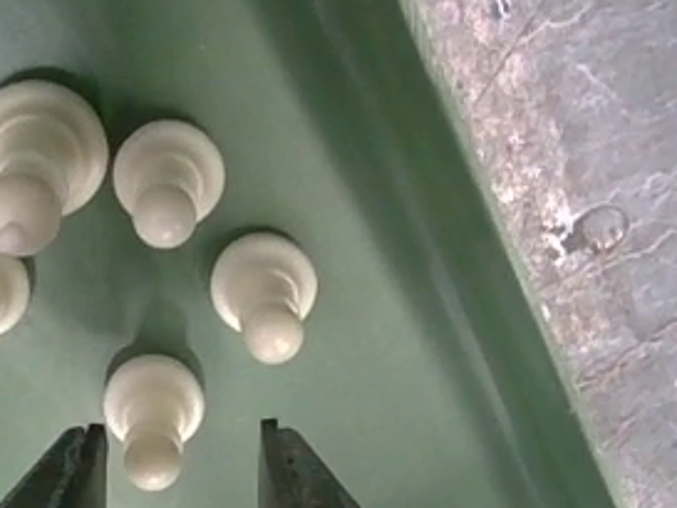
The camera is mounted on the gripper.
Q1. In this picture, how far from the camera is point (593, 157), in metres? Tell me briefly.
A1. The distance from the camera to point (593, 157) is 0.168 metres.

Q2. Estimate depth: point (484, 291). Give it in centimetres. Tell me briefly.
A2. The distance from the camera to point (484, 291) is 17.3 centimetres.

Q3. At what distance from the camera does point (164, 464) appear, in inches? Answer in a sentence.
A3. In this image, the depth of point (164, 464) is roughly 6.3 inches.

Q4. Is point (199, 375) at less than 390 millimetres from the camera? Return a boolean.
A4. True

